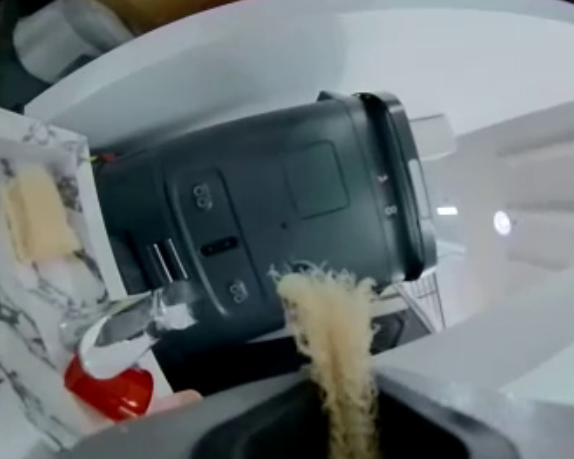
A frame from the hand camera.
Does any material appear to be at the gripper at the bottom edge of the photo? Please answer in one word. Yes
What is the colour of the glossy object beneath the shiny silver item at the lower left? The glossy object is red.
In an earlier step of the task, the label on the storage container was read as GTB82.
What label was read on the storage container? The label on the storage container was read as GTB82.
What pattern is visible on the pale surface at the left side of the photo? Grey marble-like veining
Give me the difference in range between the spot at <182, 241> and the spot at <117, 292>, the first being farther. 30.7cm
Tell me how far into the scene the spot seen at <112, 388> sits, measured from the camera. 23.8cm
Estimate the camera's range to the spot at <423, 65>. 81.5cm
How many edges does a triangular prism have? A triangular prism has nine edges.
Which one is closer up, the spot at <526, 362> or the spot at <180, 234>? The spot at <526, 362>
